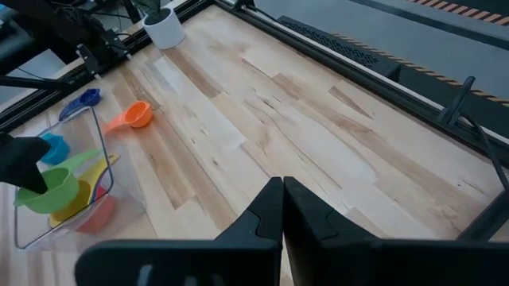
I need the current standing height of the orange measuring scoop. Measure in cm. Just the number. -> 3.0
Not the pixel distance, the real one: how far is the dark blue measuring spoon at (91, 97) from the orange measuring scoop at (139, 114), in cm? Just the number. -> 21.8
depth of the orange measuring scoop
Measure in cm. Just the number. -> 58.6
